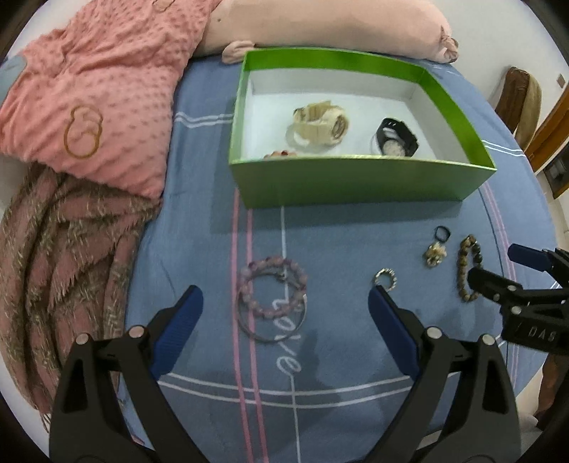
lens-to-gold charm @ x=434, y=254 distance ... 7.1 in.
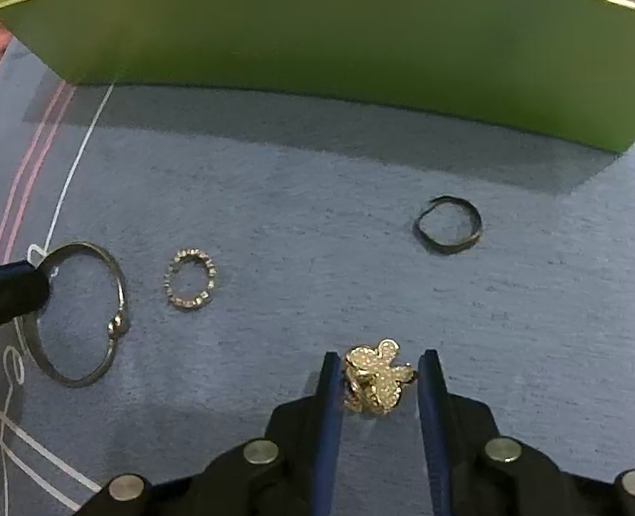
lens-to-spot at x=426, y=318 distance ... 5.6 in.
